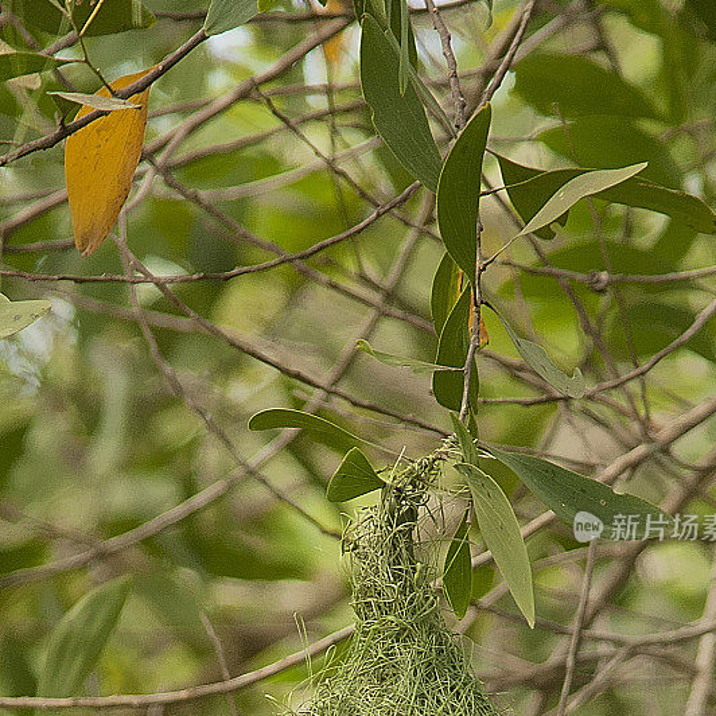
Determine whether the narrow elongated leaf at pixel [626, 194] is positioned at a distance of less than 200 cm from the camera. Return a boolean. true
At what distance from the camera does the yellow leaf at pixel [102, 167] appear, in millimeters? roughly 1149 mm
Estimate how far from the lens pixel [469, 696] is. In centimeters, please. roughly 111.6 cm
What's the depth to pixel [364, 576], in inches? roughly 45.5 in
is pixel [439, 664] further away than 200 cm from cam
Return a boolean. false
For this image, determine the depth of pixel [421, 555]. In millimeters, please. roughly 1162 mm
